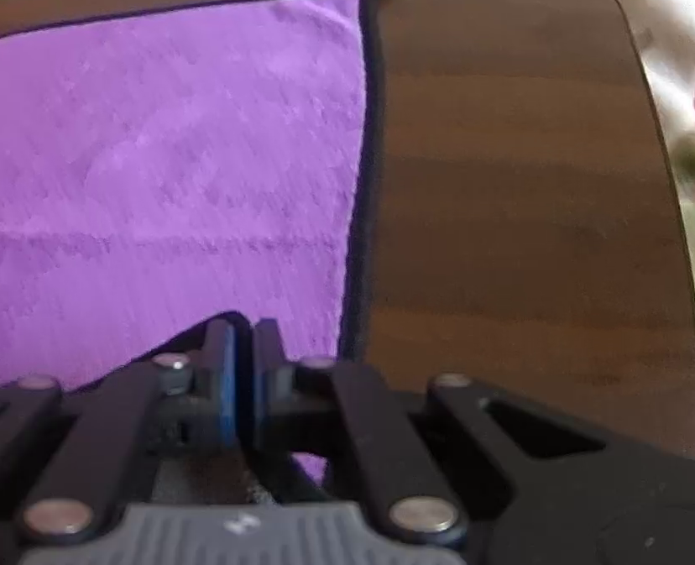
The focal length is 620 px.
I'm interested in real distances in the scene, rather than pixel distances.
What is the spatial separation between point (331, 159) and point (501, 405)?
0.601 ft

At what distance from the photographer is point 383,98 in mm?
275

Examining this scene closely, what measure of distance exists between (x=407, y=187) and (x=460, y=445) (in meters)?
0.175

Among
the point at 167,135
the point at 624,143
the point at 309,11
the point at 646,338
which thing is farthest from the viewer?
the point at 309,11

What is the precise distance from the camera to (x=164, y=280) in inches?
8.91

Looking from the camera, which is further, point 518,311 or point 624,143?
point 624,143

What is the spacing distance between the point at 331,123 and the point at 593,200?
0.117 meters

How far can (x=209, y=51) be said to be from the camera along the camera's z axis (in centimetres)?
30.8

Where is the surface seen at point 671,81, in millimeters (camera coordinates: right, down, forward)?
(171, -95, 278)

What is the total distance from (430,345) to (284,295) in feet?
0.177

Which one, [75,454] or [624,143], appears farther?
[624,143]

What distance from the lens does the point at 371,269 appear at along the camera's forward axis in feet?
0.734

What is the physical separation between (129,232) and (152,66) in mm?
117

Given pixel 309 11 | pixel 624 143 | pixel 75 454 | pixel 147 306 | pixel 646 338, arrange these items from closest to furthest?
pixel 75 454, pixel 646 338, pixel 147 306, pixel 624 143, pixel 309 11

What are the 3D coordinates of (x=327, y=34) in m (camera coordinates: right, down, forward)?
(-0.008, -0.129, 0.306)

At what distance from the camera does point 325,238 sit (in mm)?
231

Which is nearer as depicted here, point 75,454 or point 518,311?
point 75,454

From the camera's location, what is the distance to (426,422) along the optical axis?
0.089 meters

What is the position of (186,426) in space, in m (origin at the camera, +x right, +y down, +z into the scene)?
(-0.024, 0.023, 0.092)

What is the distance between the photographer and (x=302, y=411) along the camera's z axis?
0.314 ft

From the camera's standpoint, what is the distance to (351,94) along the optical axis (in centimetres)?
27.7

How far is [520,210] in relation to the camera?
23.4 centimetres

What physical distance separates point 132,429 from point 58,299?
0.568ft
